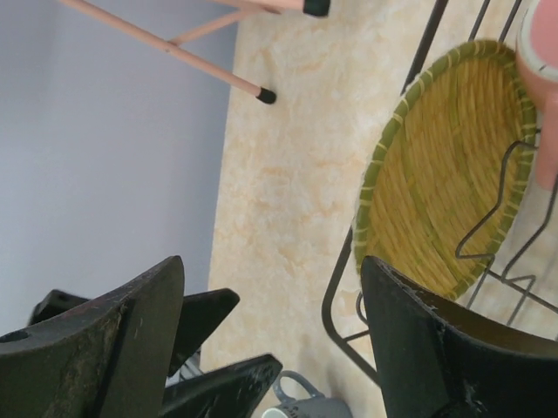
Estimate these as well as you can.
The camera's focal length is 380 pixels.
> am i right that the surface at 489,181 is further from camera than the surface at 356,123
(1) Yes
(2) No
(2) No
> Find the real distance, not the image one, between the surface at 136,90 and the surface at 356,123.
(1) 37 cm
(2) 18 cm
(1) 37 cm
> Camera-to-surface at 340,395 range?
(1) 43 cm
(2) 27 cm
(1) 43 cm
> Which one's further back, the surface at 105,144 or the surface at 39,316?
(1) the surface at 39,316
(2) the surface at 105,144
(2) the surface at 105,144
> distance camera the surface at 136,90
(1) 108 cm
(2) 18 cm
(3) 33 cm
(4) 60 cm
(4) 60 cm
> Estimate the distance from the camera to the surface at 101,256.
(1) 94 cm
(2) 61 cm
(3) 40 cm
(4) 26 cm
(2) 61 cm
